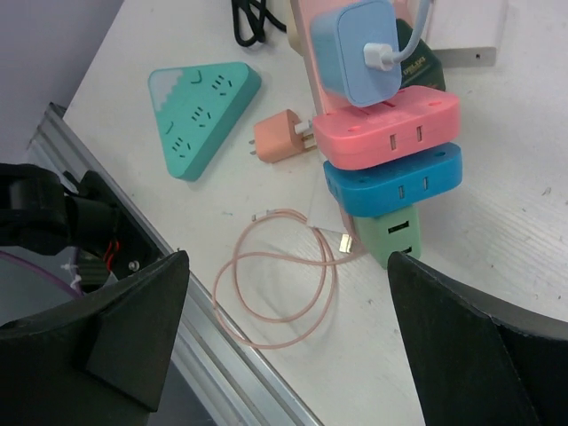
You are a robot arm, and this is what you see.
A shout from the camera bounces off each object. Which of the light blue plug block seen at x=355, y=49 or the teal triangular socket block seen at x=200, y=111 sends its echo back quicker?
the light blue plug block
Reading the photo left to right like a line of English text, do you come to the white connector before or after the photo's centre?
after
In a mirrored, selfie-style preview of this shot, which way from the coral plug seen at x=386, y=129 is the teal triangular socket block seen at x=200, y=111: right or left?
right
If the gripper needs to reach the coral plug seen at x=386, y=129, does it go left or right from the camera's viewpoint?
right
Suppose a radar at the camera lens pinged once. Would the echo off the light blue plug block seen at x=355, y=49 arrive before the echo off the teal triangular socket block seen at x=200, y=111?
yes
Splitting the photo down the middle, which half would be safe to throw away if the green plug seen at x=390, y=232 is needed, right or left?
left
